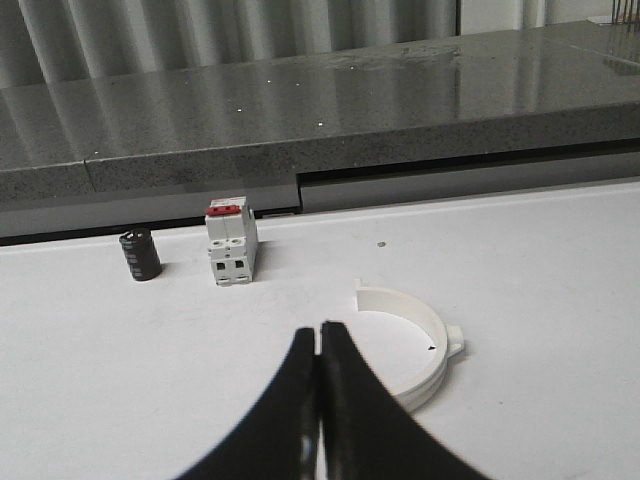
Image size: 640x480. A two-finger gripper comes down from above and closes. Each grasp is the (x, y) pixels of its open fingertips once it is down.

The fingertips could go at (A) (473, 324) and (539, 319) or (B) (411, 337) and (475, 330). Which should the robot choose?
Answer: B

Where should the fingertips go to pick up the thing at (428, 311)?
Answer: [[417, 338], [466, 328]]

